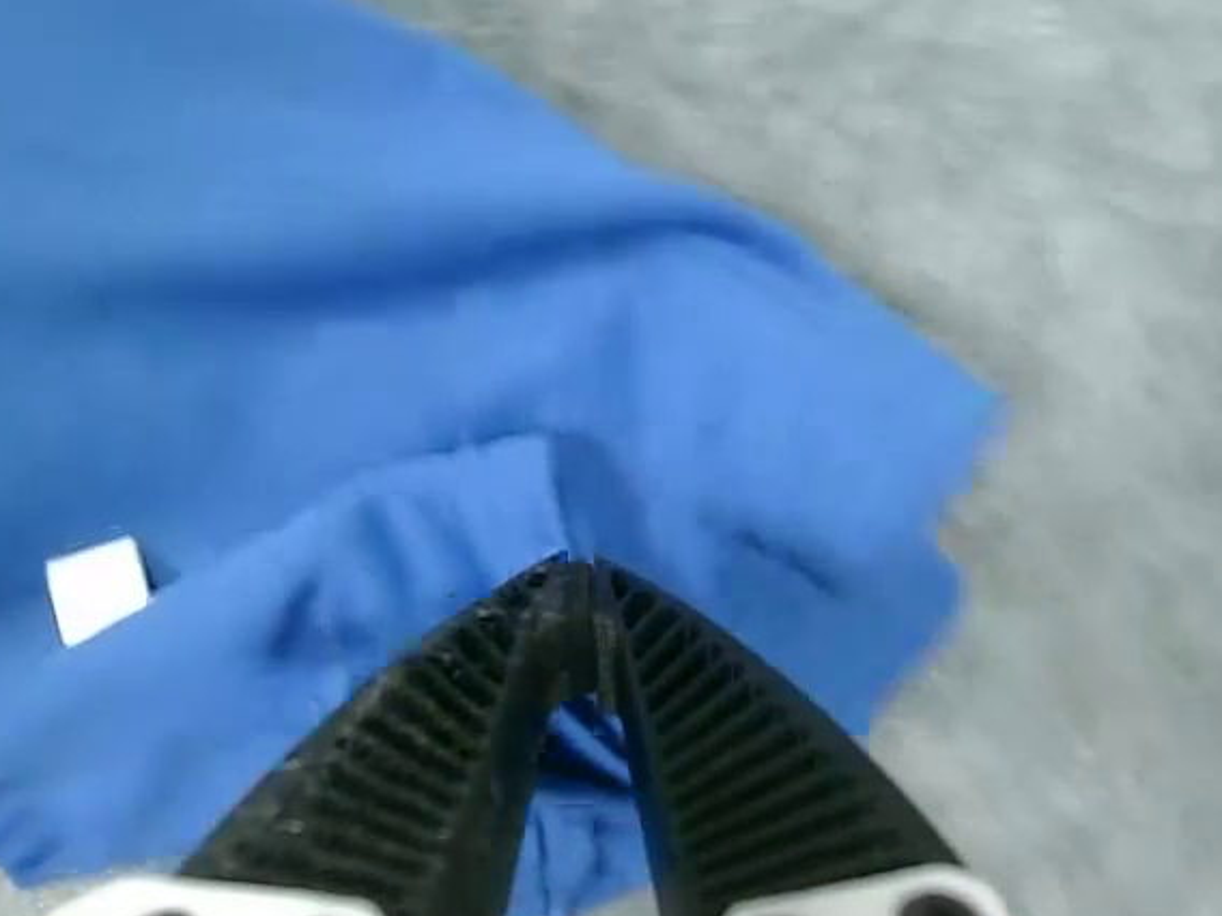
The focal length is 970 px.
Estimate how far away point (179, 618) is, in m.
0.156
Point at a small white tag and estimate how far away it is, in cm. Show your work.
Position in the image: (97, 588)
Edges: (51, 605), (146, 575)
Size in pixels = sqrt((146 - 51)^2 + (605 - 575)^2) = 100 px
Actual size ≈ 1.6 cm
Distance from the camera = focal length * actual size / size in pixels = 970 * 1.6 / 100 = 15.5 cm
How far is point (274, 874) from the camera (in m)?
0.082
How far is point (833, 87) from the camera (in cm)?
16.0
